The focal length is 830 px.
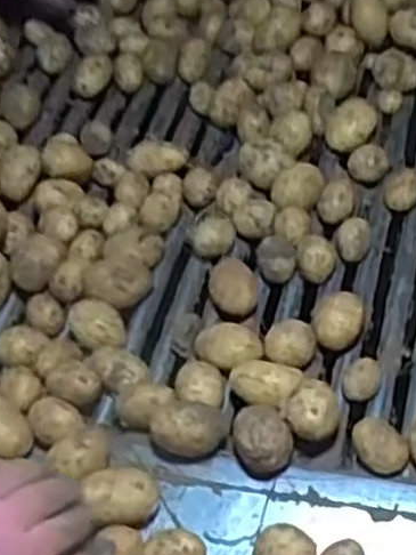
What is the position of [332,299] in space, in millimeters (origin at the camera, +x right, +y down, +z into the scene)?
(100, 18, 665)

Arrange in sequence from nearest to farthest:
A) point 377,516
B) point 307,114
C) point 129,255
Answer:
point 377,516 < point 129,255 < point 307,114

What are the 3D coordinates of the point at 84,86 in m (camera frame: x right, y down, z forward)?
(-0.127, -0.199, 0.944)

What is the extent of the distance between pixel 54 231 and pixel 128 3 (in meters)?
0.35

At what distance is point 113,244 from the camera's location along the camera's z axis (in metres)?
0.75

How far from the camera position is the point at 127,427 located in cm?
65.0

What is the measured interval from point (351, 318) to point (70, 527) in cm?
27.7

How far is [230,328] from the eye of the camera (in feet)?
2.18

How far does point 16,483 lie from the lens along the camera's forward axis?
51.3 centimetres

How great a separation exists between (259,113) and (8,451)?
16.04 inches

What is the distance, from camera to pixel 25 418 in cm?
66.6

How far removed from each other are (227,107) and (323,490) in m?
0.42

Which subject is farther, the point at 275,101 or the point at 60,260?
the point at 275,101

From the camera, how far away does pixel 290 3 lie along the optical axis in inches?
35.61

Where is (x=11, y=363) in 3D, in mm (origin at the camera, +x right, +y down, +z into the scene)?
(-160, 73, 706)

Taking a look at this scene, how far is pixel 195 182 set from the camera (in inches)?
31.75

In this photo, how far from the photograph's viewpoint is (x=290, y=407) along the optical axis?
1.961ft

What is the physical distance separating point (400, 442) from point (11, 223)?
41.0 centimetres

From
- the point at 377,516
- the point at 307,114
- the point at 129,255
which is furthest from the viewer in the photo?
the point at 307,114

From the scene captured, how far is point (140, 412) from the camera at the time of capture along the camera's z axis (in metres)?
0.64

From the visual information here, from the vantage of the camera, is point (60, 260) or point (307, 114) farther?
point (307, 114)

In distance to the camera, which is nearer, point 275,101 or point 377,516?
point 377,516

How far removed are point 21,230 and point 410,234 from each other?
1.164 feet
